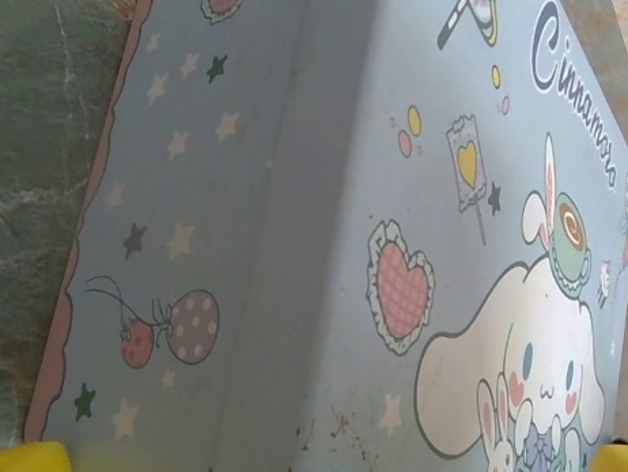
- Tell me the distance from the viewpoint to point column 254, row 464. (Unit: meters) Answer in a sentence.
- I'd say 0.065 meters.
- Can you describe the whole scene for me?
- A pale blue-grey item with a bent edge, printed with cartoon art and lettering that starts with "Cinnamo", fills most of the view. Its decorations include stars, balloons, a frilly heart and a white long-eared character, and there are some dark specks near the bottom. A mottled greenish-grey surface shows at the left and upper right, and yellow tips poke in at the two lower corners.
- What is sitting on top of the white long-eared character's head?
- A green cup with a brown swirled drink is on the character's head.
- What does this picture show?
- It shows a close-up of a pale blue-grey item decorated with a white long-eared cartoon character, hearts, stars and balloons, on a mottled stone-like surface.
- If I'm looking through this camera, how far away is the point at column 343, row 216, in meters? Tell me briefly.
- Close to 0.068 meters.
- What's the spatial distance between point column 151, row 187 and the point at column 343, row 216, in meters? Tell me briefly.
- Estimated: 0.046 meters.
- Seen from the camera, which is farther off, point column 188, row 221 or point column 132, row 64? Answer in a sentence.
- That would be point column 132, row 64.
